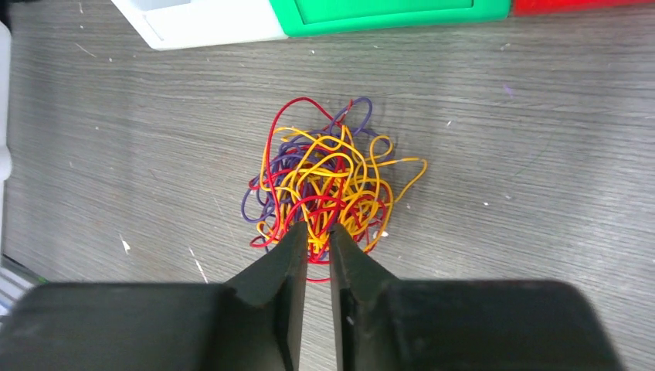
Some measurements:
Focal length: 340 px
[INFO] the point at [134, 35] depth: 30.5 cm
[INFO] distance camera to the point at [95, 232]: 37.5 cm
[INFO] the point at [122, 91] rearward offset from the point at [587, 149]: 15.5 cm
[INFO] the point at [212, 271] camera depth: 29.9 cm
[INFO] the point at [575, 122] depth value: 16.8 cm
[INFO] lens-to-point at [160, 47] distance: 24.9 cm
